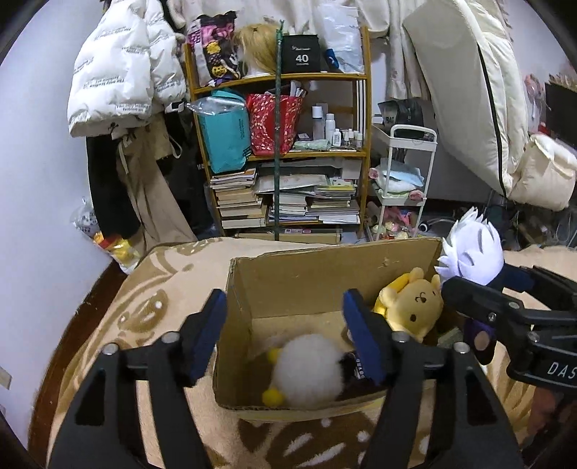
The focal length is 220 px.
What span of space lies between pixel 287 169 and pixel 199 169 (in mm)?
403

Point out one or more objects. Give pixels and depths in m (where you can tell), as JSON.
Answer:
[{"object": "white puffer jacket", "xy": [123, 72]}, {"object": "wooden bookshelf", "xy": [306, 154], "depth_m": 0.839}, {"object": "tan patterned blanket", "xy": [159, 310], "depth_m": 0.291}]

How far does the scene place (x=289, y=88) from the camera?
0.692m

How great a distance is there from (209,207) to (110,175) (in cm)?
49.5

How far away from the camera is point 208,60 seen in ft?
1.940

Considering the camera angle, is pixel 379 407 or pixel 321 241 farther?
pixel 321 241

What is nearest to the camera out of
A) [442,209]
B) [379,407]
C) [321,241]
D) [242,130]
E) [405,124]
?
[379,407]

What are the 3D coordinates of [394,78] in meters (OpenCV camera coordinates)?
(0.500, -0.721, 0.740)

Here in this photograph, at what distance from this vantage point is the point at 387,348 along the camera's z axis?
66 mm

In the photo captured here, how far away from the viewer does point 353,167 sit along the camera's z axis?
3.015 ft

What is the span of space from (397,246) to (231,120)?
719mm

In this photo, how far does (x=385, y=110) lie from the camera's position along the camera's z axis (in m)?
0.712

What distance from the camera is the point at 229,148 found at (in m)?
0.782

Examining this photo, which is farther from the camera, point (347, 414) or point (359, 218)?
point (359, 218)

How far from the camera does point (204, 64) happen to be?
60.1 centimetres

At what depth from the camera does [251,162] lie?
35.45 inches

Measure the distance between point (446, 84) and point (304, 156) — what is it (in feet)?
2.197

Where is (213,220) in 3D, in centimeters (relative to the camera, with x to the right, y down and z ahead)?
(-35.1, -7.4, 105.1)
